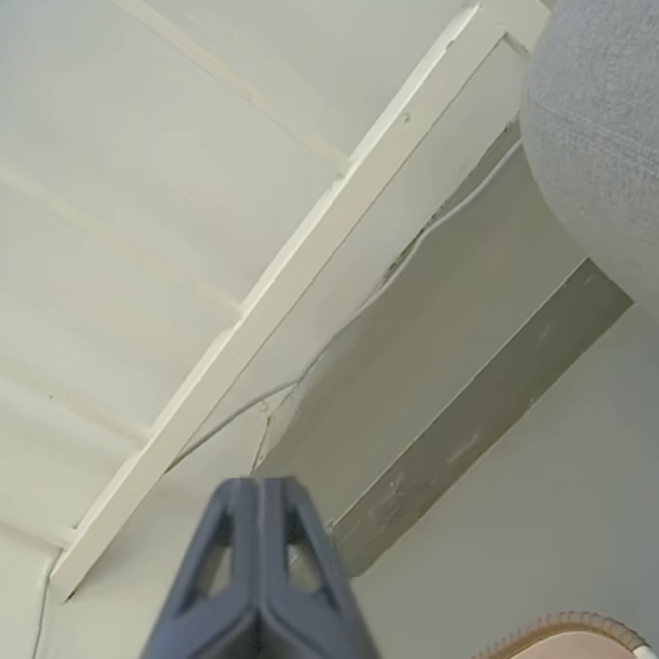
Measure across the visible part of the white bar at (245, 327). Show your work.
Physical size ≈ 81.9 cm
Endpoints: (53, 576), (487, 16)
Size in pixels = √((487 − 53)² + (576 − 16)²) = 708 px
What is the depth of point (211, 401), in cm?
89.7
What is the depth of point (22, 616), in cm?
101.9
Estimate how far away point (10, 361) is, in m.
1.037
